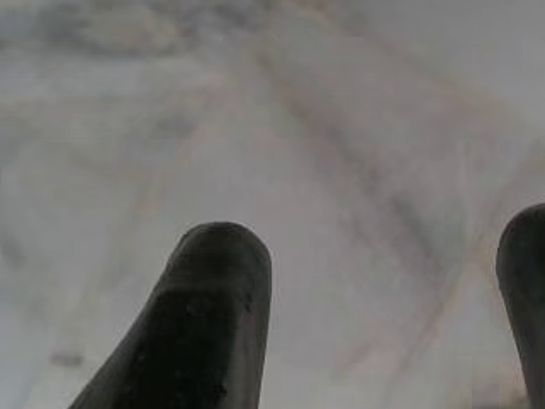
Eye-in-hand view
Please determine how far apart the surface at <11, 279> and the surface at <387, 362> are.
a. 58.5 centimetres
b. 89.2 centimetres
c. 38.3 centimetres
-> c. 38.3 centimetres
Please determine how far apart the surface at <535, 162> and the surface at <287, 126> are.
a. 40.3 centimetres
b. 23.9 centimetres
-> b. 23.9 centimetres
Please determine how far apart the surface at <247, 148> and the surface at <411, 304> are.
a. 46.1 centimetres
b. 21.9 centimetres
c. 10.4 centimetres
d. 5.0 centimetres
-> b. 21.9 centimetres
